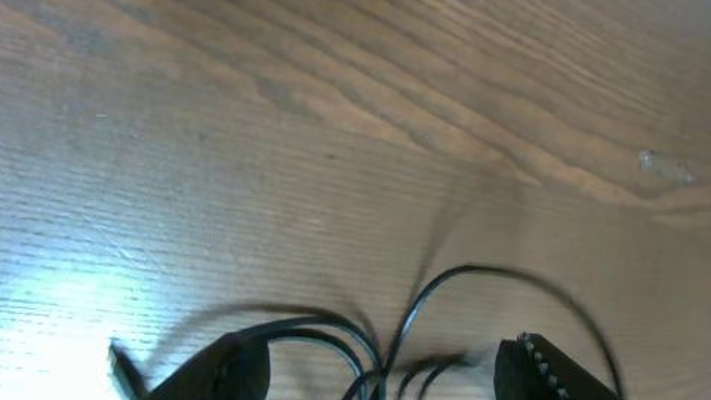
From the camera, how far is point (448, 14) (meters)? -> 0.273 m
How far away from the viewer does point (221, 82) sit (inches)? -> 9.1 in
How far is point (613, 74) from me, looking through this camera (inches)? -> 13.4 in
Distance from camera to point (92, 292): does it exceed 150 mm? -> yes
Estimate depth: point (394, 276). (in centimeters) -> 29.7 cm
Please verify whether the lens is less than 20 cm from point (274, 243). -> no
